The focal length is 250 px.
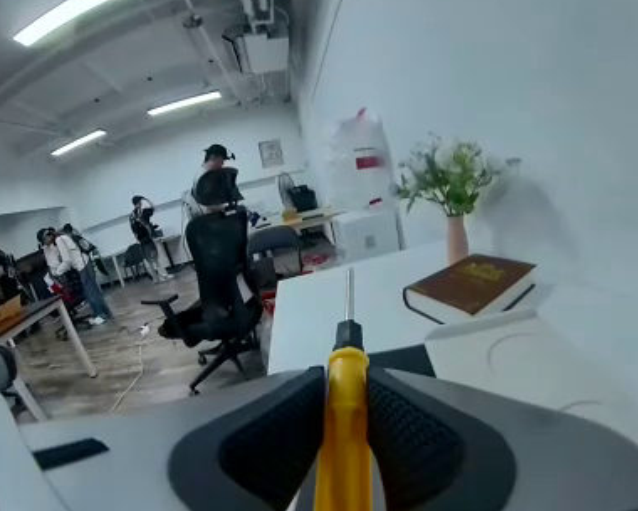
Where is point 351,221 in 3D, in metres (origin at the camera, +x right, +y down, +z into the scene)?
(0.158, -0.168, 1.220)

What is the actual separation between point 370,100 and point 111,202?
5986 mm

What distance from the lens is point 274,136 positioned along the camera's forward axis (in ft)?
15.930

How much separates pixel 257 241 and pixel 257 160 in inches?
139.01

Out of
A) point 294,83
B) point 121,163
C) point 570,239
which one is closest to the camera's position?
point 570,239

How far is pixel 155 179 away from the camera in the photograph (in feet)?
15.795

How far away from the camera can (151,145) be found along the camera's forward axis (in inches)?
182.23

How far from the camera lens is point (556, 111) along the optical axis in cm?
32.0

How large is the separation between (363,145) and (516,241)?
862mm

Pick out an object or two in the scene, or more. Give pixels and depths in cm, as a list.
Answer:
- yellow handle [343, 484]: 7.6 cm

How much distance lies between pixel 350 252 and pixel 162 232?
5166mm

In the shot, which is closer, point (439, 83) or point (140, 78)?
point (439, 83)

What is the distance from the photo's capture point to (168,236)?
5.200m

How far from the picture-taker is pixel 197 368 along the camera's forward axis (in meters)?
1.767

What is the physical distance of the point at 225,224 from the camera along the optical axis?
1327 mm

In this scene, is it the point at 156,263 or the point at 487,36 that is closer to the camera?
the point at 487,36

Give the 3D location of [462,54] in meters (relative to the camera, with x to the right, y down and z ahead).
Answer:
(0.365, -0.533, 0.502)

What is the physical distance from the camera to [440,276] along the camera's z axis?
47.1 cm
